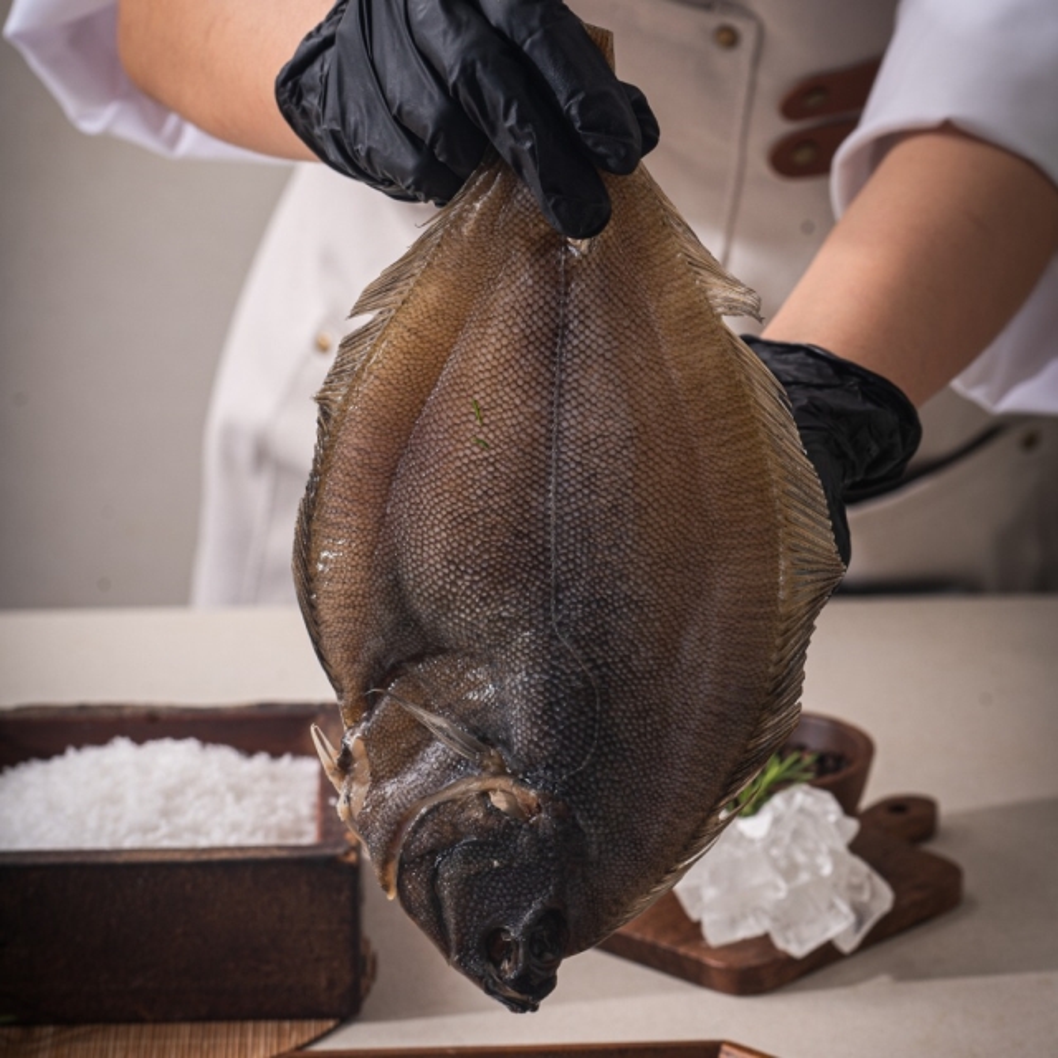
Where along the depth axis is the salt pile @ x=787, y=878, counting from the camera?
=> 80.8 centimetres
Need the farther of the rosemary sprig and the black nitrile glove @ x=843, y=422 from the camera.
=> the rosemary sprig
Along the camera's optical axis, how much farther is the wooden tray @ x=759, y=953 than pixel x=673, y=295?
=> 22.2 centimetres
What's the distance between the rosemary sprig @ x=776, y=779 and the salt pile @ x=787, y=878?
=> 5.8 centimetres
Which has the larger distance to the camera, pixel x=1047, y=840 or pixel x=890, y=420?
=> pixel x=1047, y=840
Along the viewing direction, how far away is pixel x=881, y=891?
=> 82.5 centimetres
